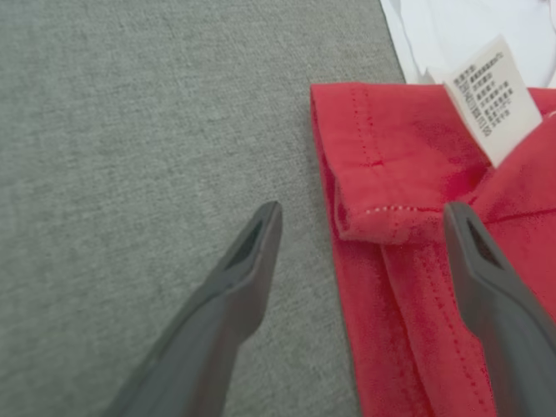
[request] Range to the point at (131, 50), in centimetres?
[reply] 13.8 cm
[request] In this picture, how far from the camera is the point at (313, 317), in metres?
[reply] 0.108 m
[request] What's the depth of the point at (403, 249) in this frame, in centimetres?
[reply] 11.1 cm
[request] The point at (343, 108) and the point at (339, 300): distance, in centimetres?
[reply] 5.8 cm
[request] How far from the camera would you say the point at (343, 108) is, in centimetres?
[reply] 12.5 cm
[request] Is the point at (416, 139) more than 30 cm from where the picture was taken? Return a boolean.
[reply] false
